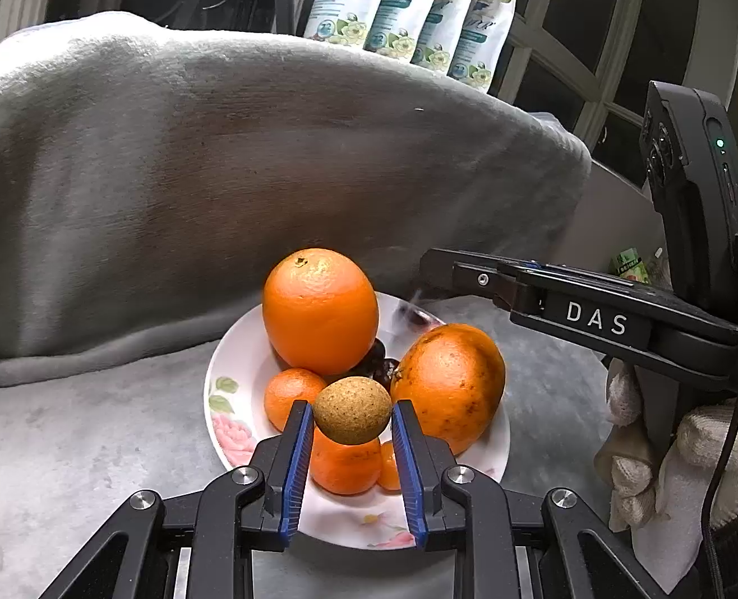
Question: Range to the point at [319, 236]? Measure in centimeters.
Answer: 22

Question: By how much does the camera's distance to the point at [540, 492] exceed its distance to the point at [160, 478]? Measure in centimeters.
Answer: 5

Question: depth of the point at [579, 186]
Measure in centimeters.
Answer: 33

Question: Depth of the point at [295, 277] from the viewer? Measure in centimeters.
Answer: 17

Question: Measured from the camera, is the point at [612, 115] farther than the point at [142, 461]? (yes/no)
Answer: Yes

